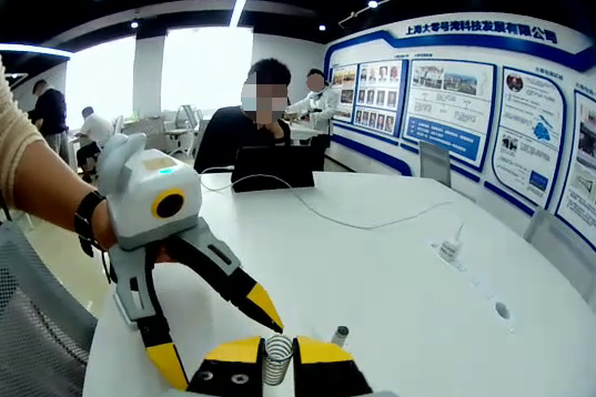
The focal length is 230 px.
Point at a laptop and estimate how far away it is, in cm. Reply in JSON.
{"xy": [289, 163], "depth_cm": 58.5}
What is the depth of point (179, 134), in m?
3.799
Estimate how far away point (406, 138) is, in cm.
233.2
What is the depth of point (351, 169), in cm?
360.0
